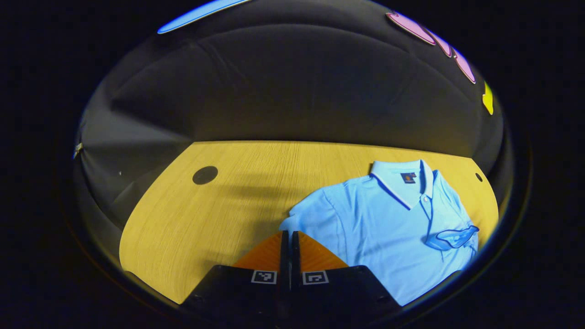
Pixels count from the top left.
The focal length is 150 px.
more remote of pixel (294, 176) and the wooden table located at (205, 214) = Pixel (294, 176).
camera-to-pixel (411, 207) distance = 161 millimetres.
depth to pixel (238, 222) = 166 millimetres.
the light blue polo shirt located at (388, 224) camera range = 153 millimetres.
